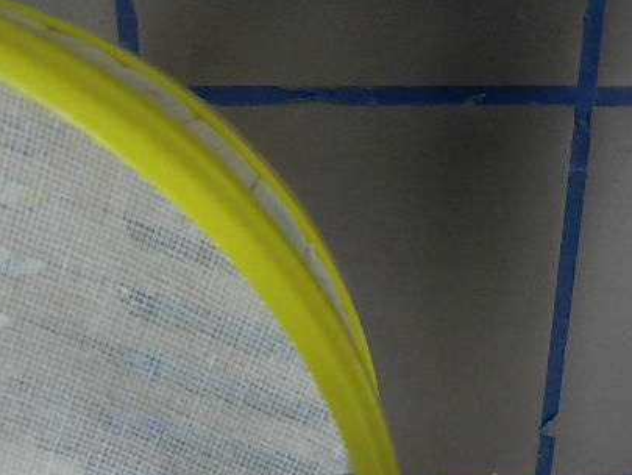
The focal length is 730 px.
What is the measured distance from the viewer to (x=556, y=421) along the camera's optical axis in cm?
43.4

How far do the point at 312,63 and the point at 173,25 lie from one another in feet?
0.23

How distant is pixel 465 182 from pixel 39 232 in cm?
28.1

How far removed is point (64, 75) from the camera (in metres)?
0.12

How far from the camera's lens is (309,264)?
13.2 centimetres

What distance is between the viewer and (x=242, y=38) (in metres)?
0.37

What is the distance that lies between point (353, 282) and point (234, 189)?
0.29 m

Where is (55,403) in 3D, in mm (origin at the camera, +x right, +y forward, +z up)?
(-58, 162, -37)

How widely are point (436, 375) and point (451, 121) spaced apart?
148mm

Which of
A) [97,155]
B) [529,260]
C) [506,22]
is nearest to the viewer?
[97,155]

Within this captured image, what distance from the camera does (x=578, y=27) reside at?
374 millimetres

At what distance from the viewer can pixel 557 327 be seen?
41.8 centimetres

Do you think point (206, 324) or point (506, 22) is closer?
point (206, 324)

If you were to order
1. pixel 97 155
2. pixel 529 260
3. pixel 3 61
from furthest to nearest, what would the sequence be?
pixel 529 260 → pixel 97 155 → pixel 3 61

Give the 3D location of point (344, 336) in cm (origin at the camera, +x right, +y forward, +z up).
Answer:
(0.5, 12.8, -1.8)

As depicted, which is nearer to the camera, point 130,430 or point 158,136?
point 158,136

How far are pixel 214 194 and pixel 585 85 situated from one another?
12.41 inches

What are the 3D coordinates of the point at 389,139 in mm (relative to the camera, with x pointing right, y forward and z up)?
(39, 386, 52)

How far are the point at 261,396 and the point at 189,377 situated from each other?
0.02 m

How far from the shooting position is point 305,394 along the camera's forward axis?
154mm

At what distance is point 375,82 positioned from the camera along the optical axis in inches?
14.88

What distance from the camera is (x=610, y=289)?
41.3 cm

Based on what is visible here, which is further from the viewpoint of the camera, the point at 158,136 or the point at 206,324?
the point at 206,324
